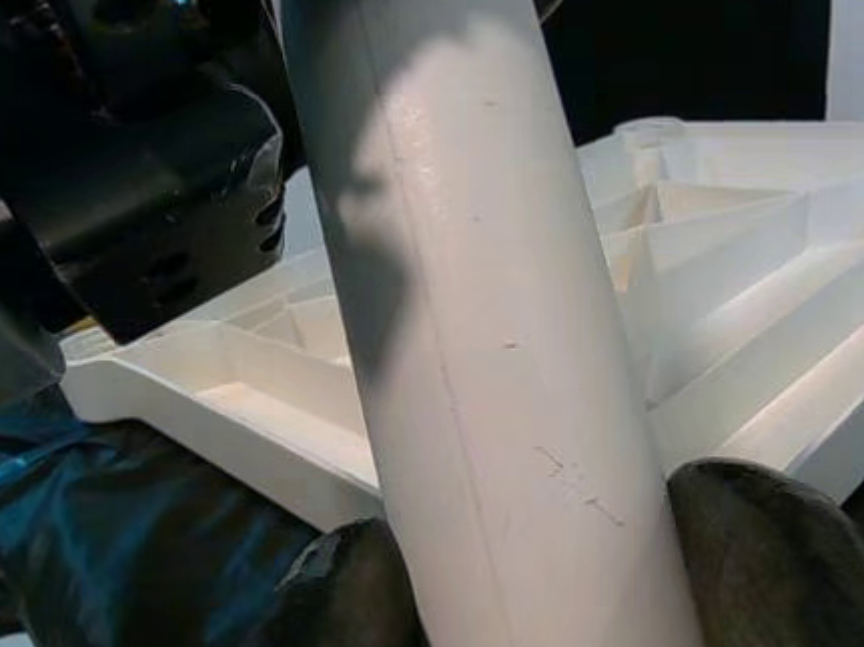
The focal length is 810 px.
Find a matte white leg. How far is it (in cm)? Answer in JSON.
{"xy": [518, 467], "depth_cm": 8.5}
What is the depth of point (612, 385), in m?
0.090
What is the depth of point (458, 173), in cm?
8.9
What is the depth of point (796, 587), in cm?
6.7
